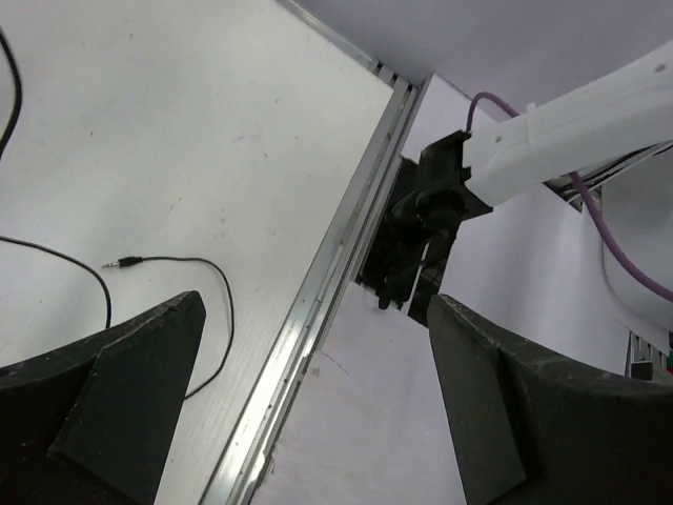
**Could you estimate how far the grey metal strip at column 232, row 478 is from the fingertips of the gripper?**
About 11 in

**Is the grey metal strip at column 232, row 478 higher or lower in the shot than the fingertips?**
Lower

